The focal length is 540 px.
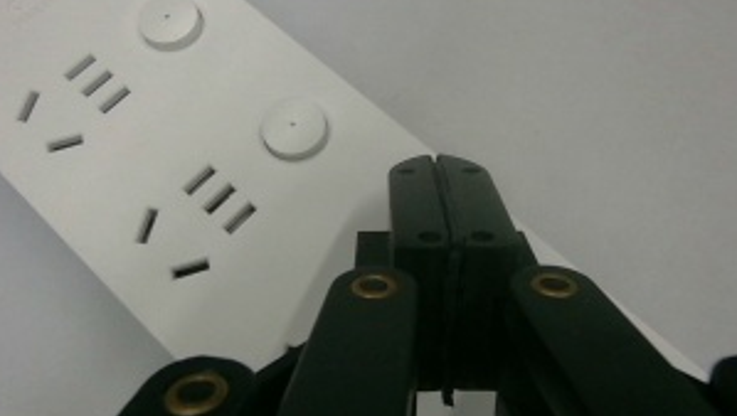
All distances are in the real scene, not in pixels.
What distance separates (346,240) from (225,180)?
30 millimetres

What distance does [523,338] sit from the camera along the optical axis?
68mm

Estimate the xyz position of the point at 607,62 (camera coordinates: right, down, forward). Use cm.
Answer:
(7.2, -4.4, 15.9)

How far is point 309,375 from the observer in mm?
60

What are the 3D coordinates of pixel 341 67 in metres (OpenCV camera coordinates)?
(-0.008, -0.042, 0.162)

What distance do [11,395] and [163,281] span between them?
6.0cm

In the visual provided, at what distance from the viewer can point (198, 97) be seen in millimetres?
126

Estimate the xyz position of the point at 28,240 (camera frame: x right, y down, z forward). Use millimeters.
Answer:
(-91, 9, 148)

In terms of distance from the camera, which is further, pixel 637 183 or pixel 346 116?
pixel 637 183

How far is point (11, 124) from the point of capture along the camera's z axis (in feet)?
0.411

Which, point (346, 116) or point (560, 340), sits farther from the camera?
point (346, 116)

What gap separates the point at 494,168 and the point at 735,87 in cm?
7.8

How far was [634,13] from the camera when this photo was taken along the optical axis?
164 mm

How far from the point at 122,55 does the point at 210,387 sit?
9.7 centimetres

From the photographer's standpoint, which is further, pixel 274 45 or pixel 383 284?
pixel 274 45

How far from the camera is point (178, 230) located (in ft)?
0.377

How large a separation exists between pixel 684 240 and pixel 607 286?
0.026m

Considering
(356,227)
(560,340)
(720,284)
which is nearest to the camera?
(560,340)

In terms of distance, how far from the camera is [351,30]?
16.6 cm

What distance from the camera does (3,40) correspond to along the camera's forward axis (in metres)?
0.133

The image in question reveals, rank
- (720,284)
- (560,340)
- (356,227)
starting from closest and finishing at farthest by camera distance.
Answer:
(560,340), (356,227), (720,284)

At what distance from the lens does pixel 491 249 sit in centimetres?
8.0
